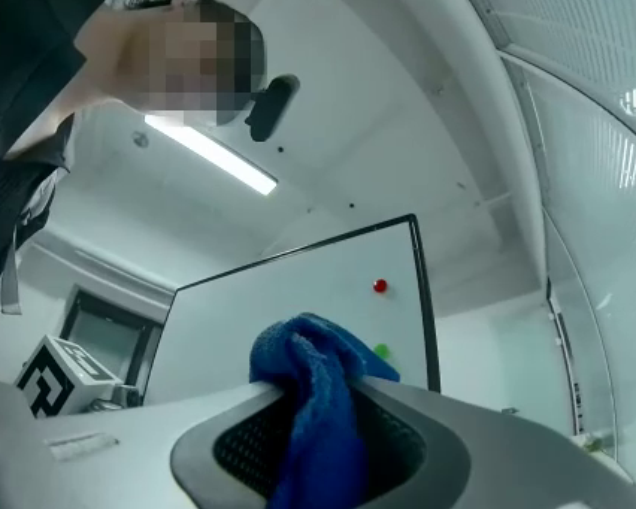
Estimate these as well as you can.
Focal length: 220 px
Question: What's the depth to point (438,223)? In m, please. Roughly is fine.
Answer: approx. 2.5 meters

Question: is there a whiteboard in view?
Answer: Yes, there's a whiteboard with a dark frame in the background.

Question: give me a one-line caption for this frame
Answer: A blue cloth held up close to the camera in a white room, with a person leaning in at the upper left.

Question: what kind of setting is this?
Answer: indoor room with white walls and ceiling

